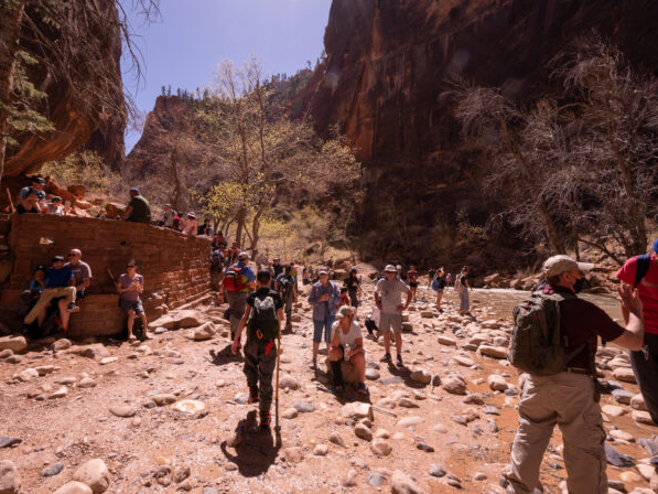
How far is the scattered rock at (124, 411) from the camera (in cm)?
369.9
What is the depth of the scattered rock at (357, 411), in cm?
416.4
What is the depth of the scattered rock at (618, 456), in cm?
359.4
